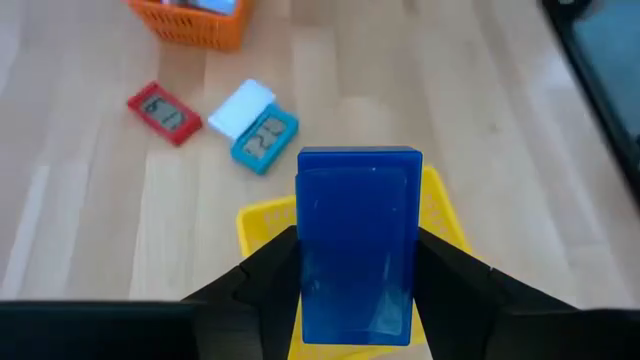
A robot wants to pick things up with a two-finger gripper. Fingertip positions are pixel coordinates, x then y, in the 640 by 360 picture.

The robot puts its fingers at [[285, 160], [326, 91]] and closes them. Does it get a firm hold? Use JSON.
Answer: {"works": false, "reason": "slips"}

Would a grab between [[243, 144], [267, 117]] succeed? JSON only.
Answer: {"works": false, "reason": "too_narrow"}

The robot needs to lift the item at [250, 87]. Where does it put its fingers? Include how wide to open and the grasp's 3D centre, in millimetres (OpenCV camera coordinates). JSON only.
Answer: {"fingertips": [[228, 165], [278, 96]], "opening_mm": 90, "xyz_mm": [-65, -52, 312]}

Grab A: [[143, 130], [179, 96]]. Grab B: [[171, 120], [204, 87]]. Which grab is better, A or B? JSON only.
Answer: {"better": "A", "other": "finger_hits_object"}

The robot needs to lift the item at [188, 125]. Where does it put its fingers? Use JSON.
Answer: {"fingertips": [[143, 136], [189, 98]]}

